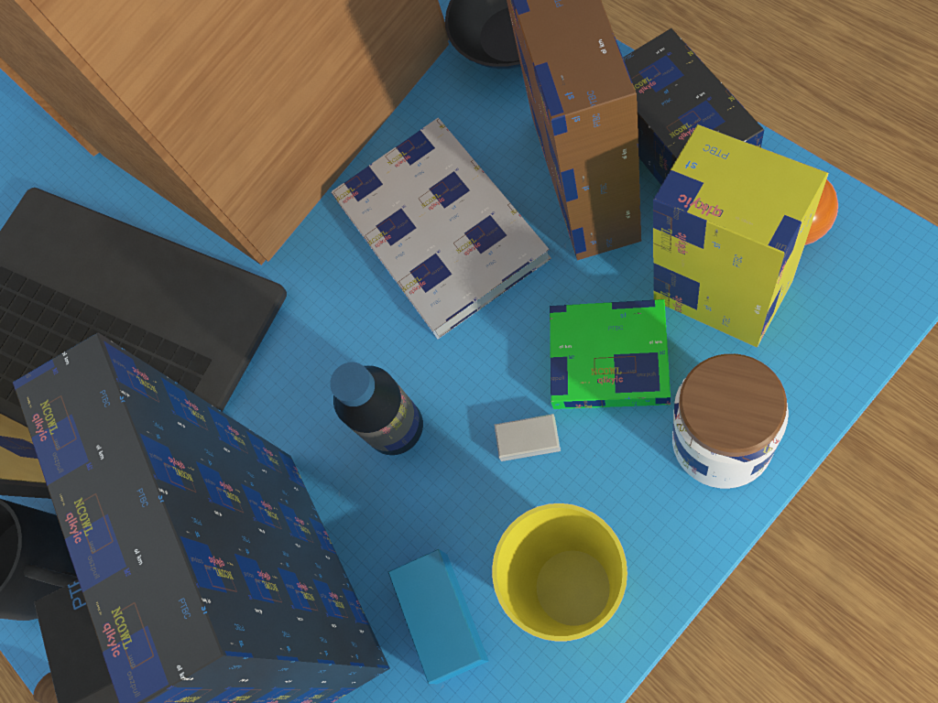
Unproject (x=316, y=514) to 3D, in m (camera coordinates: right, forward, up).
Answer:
(-0.125, 0.734, -0.134)

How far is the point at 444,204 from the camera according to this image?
801 millimetres

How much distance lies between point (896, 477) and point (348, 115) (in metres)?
0.985

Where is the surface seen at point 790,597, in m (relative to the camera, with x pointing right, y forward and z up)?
(0.466, 1.294, -0.357)

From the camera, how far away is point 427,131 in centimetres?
83.2

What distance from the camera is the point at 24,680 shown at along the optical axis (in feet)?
2.428

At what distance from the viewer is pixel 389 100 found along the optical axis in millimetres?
856

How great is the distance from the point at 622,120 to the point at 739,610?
92.6 cm

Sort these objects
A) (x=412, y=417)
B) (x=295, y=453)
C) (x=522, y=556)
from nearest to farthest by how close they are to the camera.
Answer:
1. (x=522, y=556)
2. (x=412, y=417)
3. (x=295, y=453)

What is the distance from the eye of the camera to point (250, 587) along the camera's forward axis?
50.3 centimetres

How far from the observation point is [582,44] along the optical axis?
601mm

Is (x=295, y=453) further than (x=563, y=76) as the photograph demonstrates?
Yes

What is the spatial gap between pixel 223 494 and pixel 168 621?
0.399 feet

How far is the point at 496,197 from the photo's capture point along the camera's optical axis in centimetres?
79.3

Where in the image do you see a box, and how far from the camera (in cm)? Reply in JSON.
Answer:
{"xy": [583, 118], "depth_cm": 59.1}

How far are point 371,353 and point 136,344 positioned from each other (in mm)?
222

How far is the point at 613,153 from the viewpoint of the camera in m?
0.636

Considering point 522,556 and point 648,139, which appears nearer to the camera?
point 522,556
